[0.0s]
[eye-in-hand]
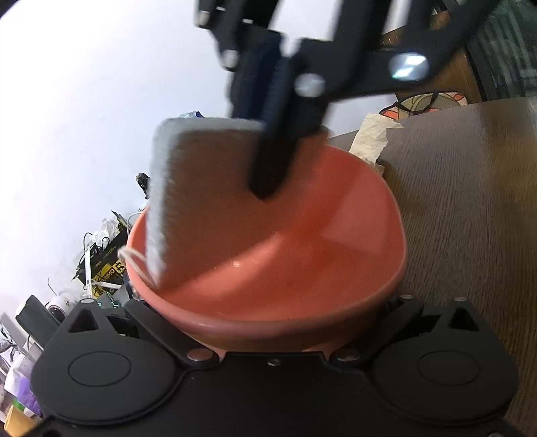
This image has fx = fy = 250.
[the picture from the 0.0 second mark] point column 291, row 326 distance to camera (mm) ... 73
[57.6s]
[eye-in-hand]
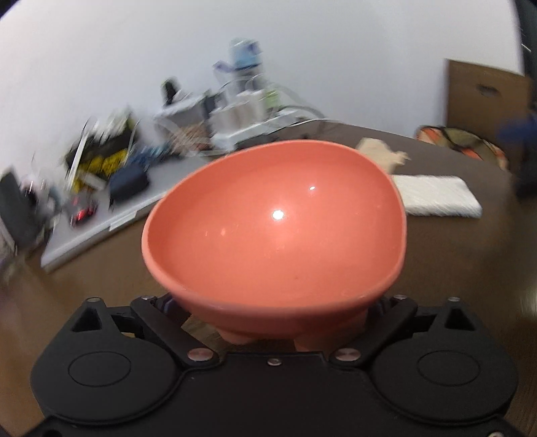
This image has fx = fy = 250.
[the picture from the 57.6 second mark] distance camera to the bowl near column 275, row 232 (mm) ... 168
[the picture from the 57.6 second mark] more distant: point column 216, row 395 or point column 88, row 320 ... point column 88, row 320
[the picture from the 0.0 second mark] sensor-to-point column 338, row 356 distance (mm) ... 62
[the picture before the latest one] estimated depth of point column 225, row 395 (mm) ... 49
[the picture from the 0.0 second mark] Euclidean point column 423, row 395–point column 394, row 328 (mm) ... 30
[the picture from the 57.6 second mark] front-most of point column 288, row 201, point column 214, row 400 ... point column 214, row 400
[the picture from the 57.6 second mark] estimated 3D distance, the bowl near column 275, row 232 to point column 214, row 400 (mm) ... 130
